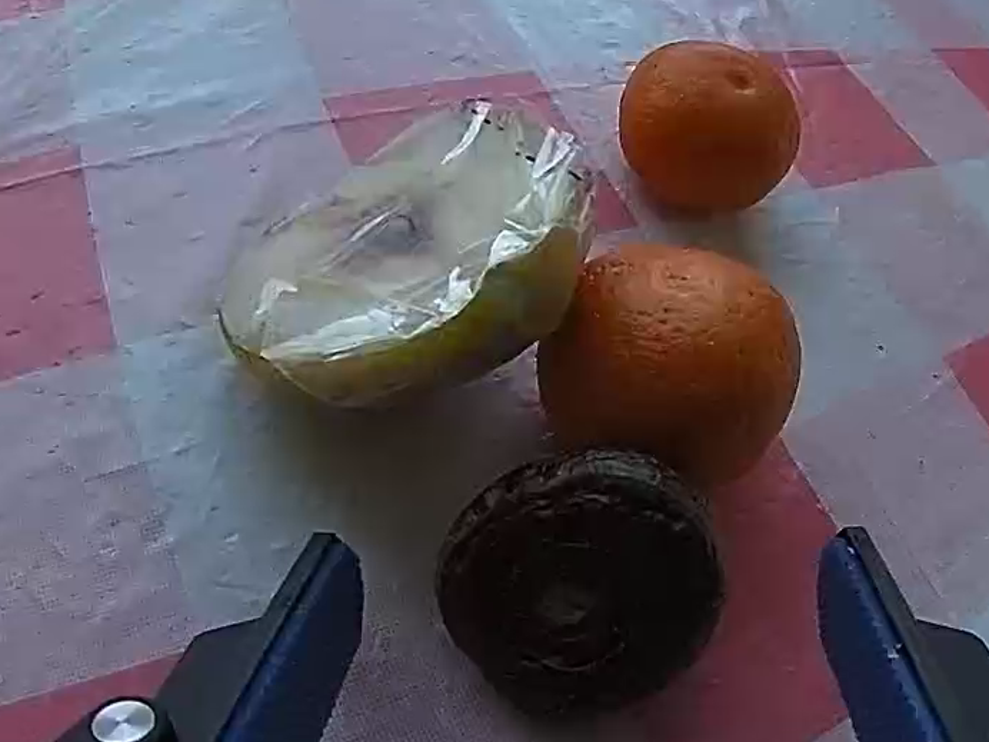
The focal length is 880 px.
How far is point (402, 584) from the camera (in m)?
0.133
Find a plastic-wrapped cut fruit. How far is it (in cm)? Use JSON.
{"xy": [433, 262], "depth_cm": 12.4}
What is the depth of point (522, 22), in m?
0.233
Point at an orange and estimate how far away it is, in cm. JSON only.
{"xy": [711, 126], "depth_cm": 18.2}
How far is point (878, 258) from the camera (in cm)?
21.8
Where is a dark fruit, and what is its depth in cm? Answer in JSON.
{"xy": [576, 571], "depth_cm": 11.6}
